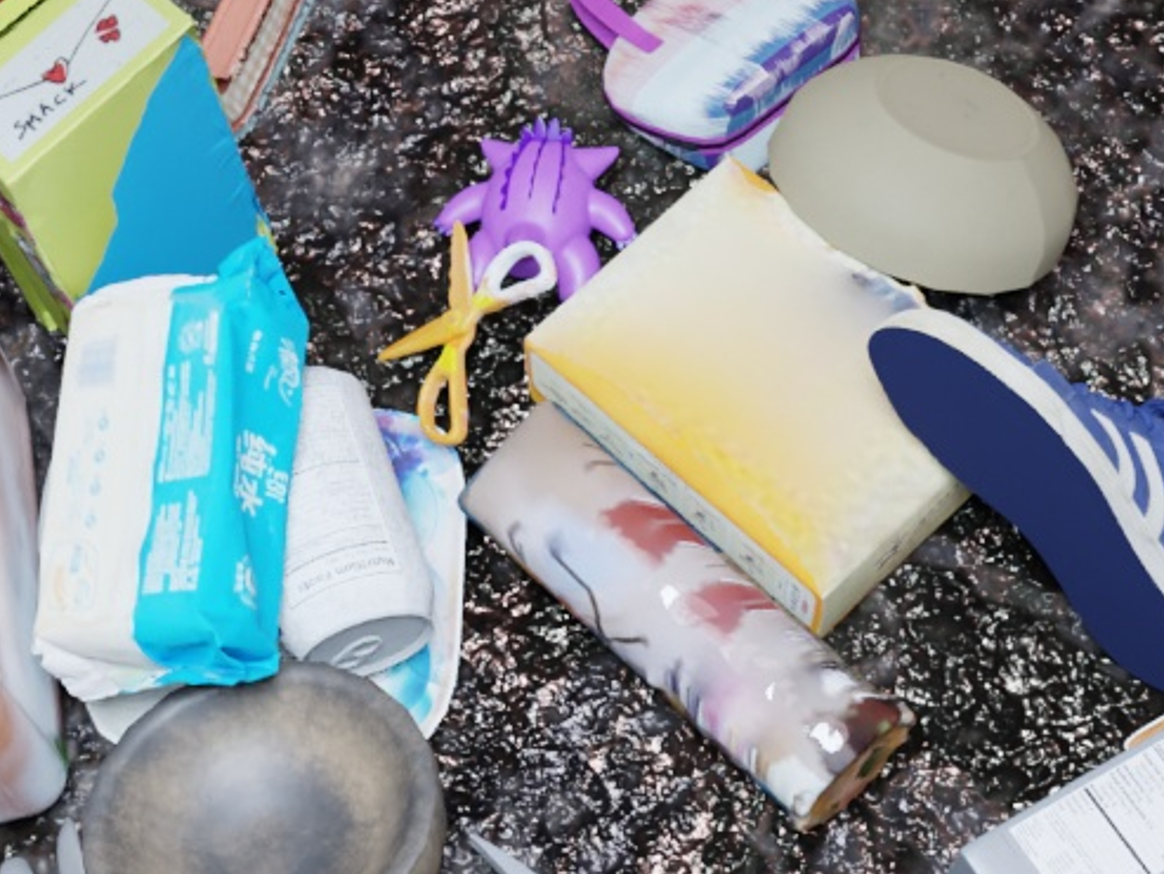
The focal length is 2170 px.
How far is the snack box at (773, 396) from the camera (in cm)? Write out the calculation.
Edges: (617, 253), (934, 530)
True size parallel to the image plane: about 20.1 cm
Size in pixels = sqrt((934 - 617)^2 + (530 - 253)^2) = 421 px
Distance from the camera = focal length * true size / size in pixels = 2170 * 20.1 / 421 = 103.6 cm
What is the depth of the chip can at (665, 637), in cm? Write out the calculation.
Edges: (498, 447), (869, 781)
True size parallel to the image plane: about 23.1 cm
Size in pixels = sqrt((869 - 498)^2 + (781 - 447)^2) = 499 px
Distance from the camera = focal length * true size / size in pixels = 2170 * 23.1 / 499 = 100.5 cm
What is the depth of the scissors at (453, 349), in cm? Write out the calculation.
Edges: (536, 241), (425, 436)
True size parallel to the image plane: about 11.1 cm
Size in pixels = sqrt((536 - 425)^2 + (436 - 241)^2) = 224 px
Distance from the camera = focal length * true size / size in pixels = 2170 * 11.1 / 224 = 107.5 cm
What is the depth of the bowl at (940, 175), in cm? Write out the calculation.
Edges: (770, 177), (1074, 179)
True size parallel to the image plane: about 14.6 cm
Size in pixels = sqrt((1074 - 770)^2 + (179 - 177)^2) = 304 px
Distance from the camera = focal length * true size / size in pixels = 2170 * 14.6 / 304 = 104.2 cm
